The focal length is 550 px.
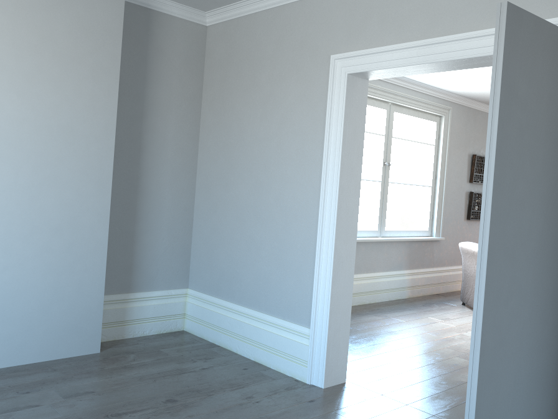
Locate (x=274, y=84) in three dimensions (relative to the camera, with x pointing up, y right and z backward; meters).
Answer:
(0.94, -0.03, -4.11)

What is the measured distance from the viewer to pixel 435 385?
153 inches

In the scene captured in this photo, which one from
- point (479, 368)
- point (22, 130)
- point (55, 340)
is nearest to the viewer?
point (479, 368)

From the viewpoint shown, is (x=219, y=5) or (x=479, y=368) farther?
(x=219, y=5)

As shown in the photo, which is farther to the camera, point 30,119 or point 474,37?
point 30,119

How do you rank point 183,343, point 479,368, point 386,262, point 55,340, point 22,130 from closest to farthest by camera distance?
1. point 479,368
2. point 22,130
3. point 55,340
4. point 183,343
5. point 386,262

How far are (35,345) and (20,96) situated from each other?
1.65 m

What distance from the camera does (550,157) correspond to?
2351 millimetres

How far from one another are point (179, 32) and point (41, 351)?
2.69 meters

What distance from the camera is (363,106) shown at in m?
3.71

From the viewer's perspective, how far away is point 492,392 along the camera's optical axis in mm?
2200

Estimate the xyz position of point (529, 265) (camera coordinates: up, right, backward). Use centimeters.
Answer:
(-23, 104, -230)

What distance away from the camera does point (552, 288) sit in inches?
96.2

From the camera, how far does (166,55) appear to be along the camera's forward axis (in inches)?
179

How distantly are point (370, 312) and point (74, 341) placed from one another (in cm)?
330

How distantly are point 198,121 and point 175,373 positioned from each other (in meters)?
2.15

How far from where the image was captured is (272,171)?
162 inches

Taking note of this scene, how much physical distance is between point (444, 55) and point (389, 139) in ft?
12.1

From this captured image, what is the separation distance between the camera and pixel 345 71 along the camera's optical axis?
359 cm

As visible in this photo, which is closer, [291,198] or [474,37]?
[474,37]

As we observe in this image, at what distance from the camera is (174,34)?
180 inches

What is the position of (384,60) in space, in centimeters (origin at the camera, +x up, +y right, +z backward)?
(91, 65, -336)

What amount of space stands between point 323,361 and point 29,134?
243 centimetres
